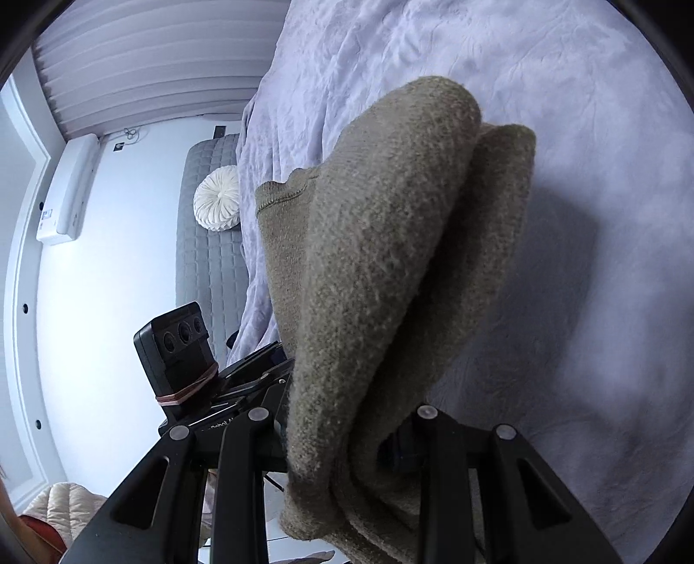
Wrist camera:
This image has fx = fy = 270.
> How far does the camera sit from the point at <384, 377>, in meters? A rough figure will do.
Approximately 0.07 meters.
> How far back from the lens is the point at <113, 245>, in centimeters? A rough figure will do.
Approximately 122 centimeters.
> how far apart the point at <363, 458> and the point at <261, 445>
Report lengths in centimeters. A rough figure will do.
Approximately 3 centimeters.
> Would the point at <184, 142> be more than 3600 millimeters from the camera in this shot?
No.
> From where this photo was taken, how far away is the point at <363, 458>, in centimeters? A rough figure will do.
Approximately 7 centimeters.
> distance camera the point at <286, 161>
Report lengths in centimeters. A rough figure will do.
Approximately 72 centimeters.
